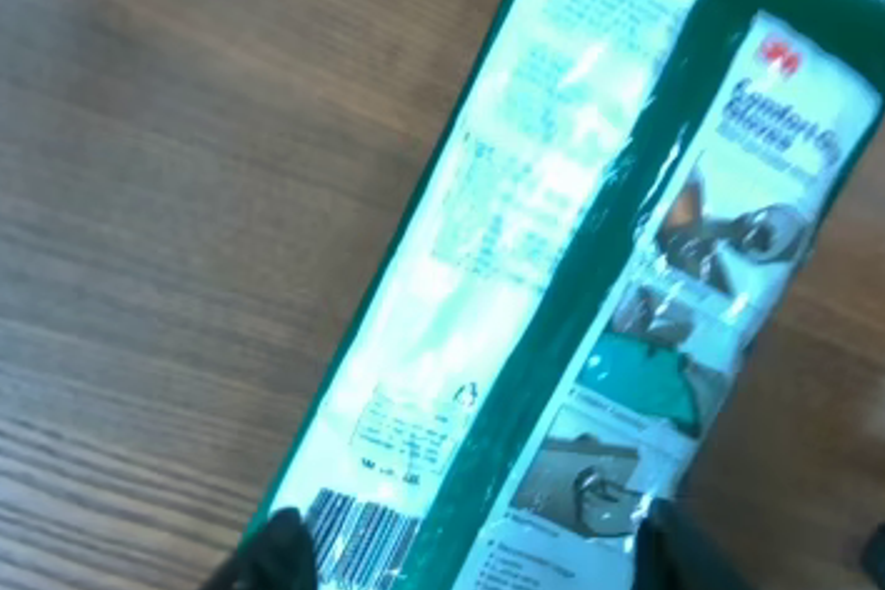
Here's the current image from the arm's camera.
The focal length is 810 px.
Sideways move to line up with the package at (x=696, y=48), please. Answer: 7.0 cm right
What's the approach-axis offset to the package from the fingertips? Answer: approximately 19.4 cm
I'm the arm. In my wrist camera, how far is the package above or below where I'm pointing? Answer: 2.0 cm up
